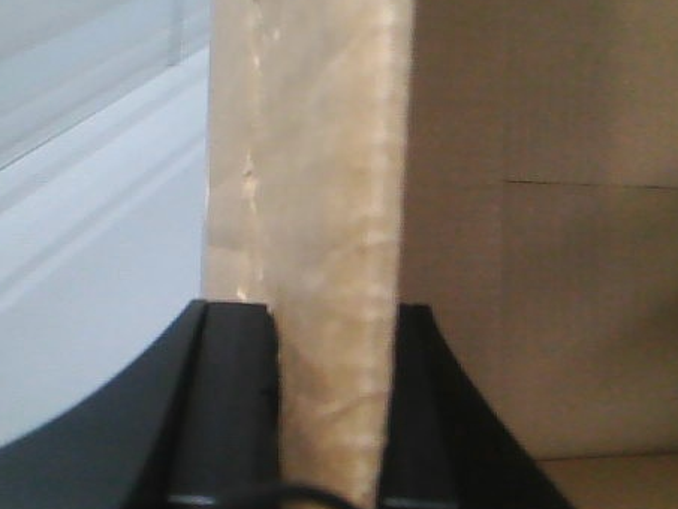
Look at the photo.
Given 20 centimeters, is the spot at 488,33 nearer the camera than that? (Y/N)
N

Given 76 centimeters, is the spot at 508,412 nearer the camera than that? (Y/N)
Y

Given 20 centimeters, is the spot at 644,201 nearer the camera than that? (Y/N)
N

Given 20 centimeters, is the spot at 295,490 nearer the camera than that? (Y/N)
Y

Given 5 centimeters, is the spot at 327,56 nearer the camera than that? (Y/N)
N

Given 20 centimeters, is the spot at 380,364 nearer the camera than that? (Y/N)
Y

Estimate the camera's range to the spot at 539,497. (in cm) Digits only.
7.8

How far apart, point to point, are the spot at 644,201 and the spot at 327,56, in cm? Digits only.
31.6

